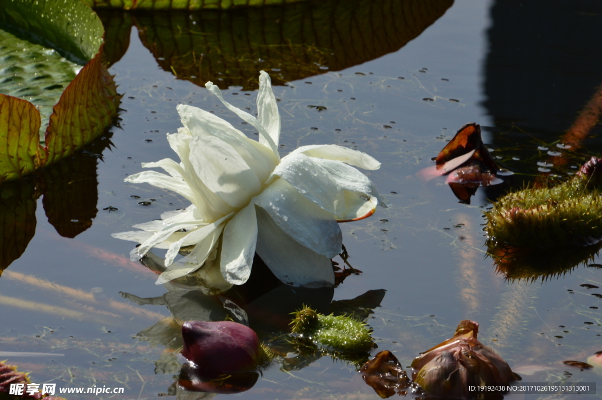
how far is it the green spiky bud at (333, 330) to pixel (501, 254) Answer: 24.4 centimeters.
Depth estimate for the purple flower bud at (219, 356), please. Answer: 80.4 centimeters.
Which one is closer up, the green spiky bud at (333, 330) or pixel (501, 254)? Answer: The green spiky bud at (333, 330).
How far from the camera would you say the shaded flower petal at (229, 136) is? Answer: 91.3 centimeters.
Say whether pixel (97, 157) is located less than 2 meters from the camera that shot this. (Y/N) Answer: Y.
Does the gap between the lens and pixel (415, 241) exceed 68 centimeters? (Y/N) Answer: Y.
